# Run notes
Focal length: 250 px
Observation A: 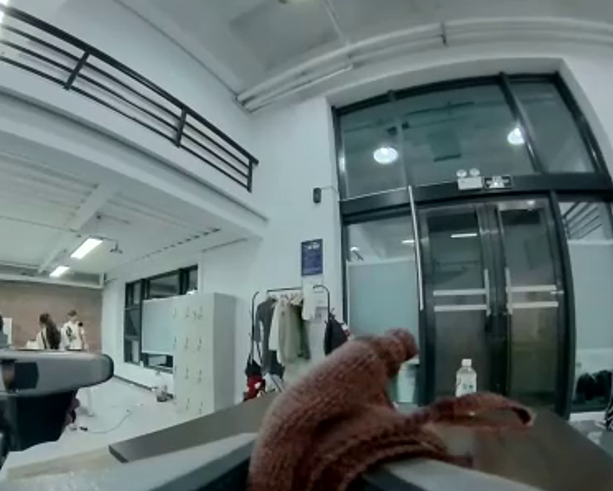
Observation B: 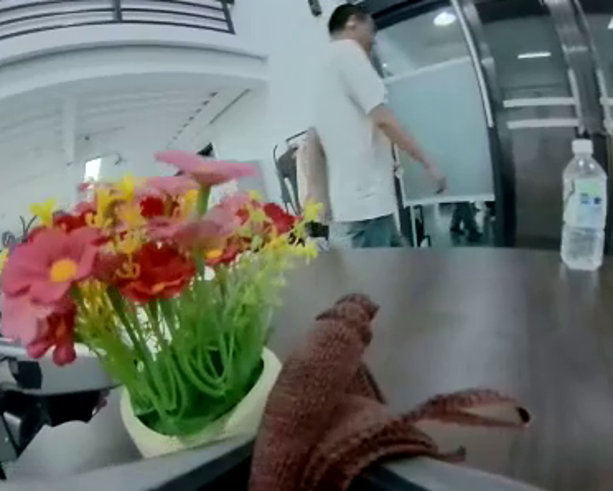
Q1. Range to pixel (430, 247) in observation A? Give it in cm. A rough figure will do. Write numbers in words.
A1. Two hundred seventy-seven centimetres

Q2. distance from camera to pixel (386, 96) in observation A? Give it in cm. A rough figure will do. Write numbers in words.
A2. Three hundred sixty-four centimetres

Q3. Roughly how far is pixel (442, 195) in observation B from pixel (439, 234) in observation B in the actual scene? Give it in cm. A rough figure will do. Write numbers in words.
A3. Forty-one centimetres

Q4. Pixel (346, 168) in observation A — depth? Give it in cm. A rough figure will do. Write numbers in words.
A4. Three hundred sixty-two centimetres

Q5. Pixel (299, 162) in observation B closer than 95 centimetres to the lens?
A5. No

